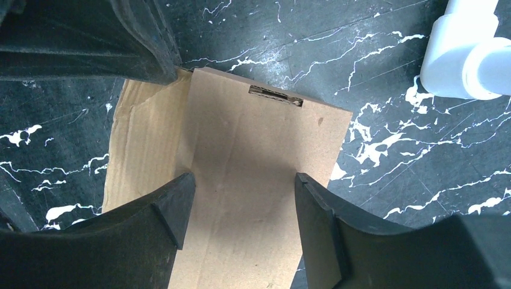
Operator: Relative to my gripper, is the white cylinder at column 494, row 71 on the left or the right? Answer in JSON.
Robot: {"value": "right"}
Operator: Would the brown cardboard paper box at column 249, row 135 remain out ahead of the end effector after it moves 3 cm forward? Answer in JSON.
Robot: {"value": false}
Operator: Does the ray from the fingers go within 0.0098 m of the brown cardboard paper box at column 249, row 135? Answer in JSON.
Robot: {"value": false}
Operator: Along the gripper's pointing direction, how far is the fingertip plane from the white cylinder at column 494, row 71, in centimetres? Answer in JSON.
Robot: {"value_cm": 3}
